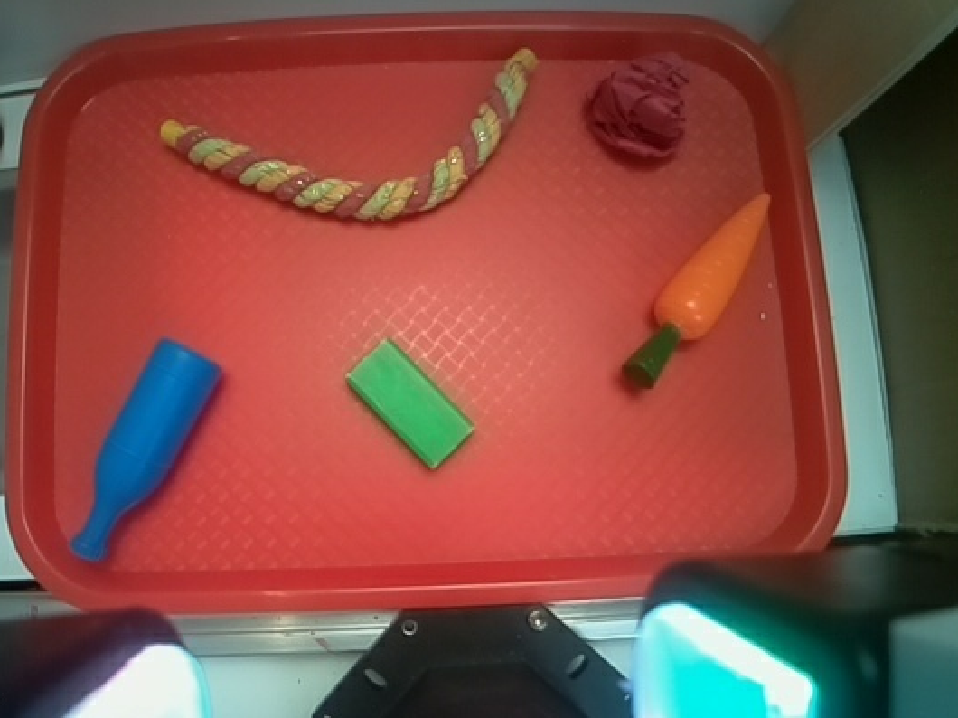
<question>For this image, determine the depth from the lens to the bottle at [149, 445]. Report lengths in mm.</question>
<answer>Approximately 268 mm.</answer>
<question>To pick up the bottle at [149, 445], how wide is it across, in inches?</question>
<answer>Something like 1.2 in.</answer>
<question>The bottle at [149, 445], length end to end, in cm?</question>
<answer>11.2 cm.</answer>
